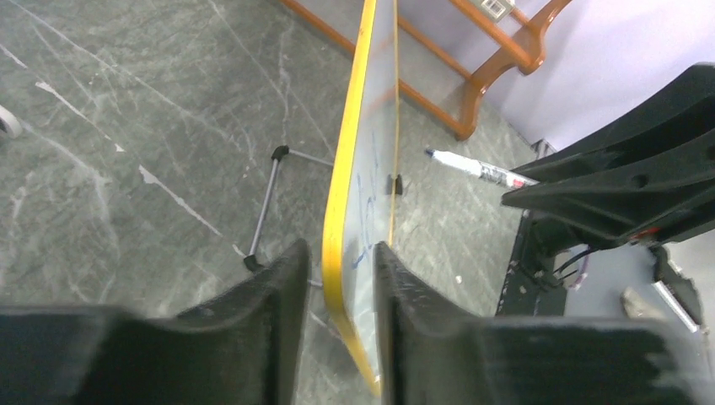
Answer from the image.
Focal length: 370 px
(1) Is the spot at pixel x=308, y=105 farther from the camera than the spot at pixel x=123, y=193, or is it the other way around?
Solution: the spot at pixel x=308, y=105
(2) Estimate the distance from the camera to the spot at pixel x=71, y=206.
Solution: about 0.295 metres
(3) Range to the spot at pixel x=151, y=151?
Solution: about 0.349 metres
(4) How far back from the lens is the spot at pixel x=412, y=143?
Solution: about 0.565 metres
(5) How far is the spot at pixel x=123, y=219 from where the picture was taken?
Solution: about 0.311 metres
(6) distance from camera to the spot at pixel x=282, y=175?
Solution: about 0.415 metres
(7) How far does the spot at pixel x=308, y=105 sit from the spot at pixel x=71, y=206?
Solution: about 0.286 metres
